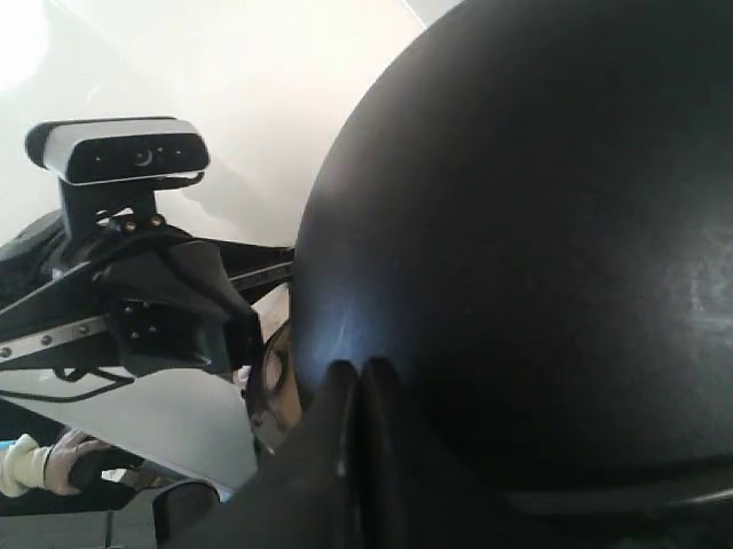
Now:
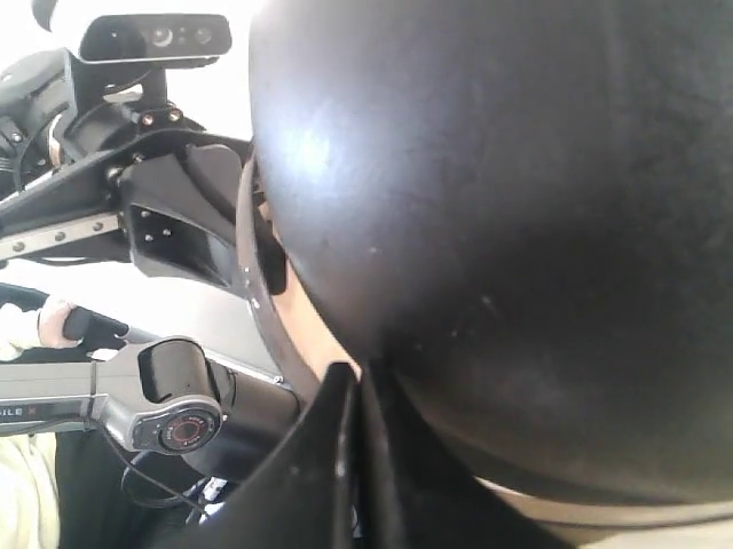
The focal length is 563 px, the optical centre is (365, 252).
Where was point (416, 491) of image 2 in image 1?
on the gripper
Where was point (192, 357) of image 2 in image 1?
[211, 499]
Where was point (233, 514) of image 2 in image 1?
on the gripper
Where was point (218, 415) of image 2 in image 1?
out of view
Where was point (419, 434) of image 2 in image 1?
on the gripper
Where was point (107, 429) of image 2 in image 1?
out of view
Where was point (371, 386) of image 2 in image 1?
on the gripper
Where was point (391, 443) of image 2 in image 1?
on the gripper
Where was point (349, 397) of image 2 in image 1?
on the gripper
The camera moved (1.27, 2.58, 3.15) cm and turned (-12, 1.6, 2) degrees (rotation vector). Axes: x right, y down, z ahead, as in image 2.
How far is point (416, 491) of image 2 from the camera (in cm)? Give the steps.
In image 1: it moves with the camera, so can't triangulate
Depth ≈ 7.1 cm
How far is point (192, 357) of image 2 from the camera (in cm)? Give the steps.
In image 1: (211, 499)
Lens distortion: small
With the camera's turn undone = (211, 499) rotated by (12, -1.6, -2) degrees = (211, 375)
Parallax in x = 211 − 192 = 19 px
Pixels from centre = 211 − 365 = -154 px
Depth = (focal length × move right − pixels from centre × move ahead) / parallax = (563 × 1.27 − (-154) × 3.15) / 19 = (715.01 − (-485.1)) / 19 = 1200.11 / 19 = 63.2 cm
